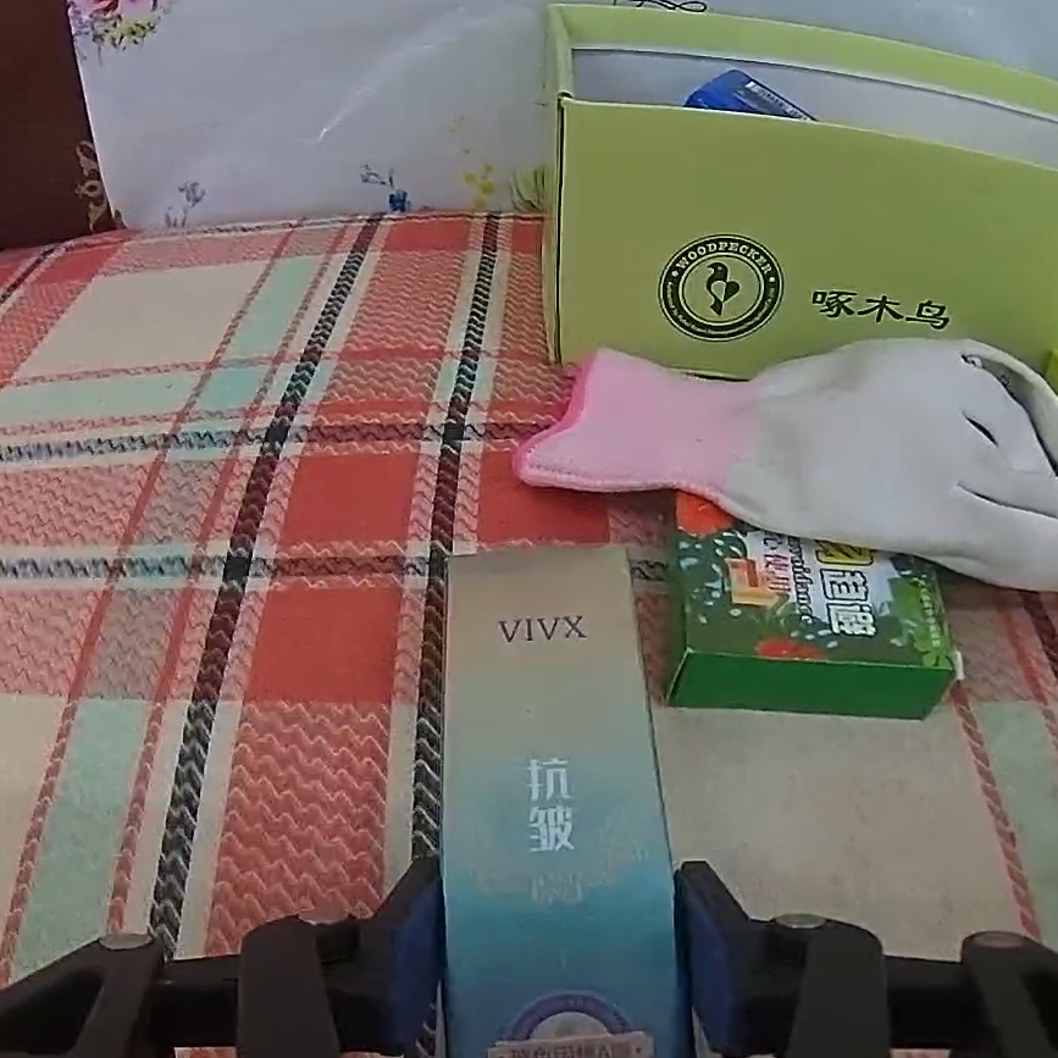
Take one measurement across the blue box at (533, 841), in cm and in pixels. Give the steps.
Actual size ≈ 3.5 cm
Edge pixels: (442, 844), (666, 838)
Size in the image = √((666 - 442)² + (844 - 838)²) = 224 px
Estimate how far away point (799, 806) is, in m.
0.18
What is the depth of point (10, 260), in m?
0.33
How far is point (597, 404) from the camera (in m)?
0.23
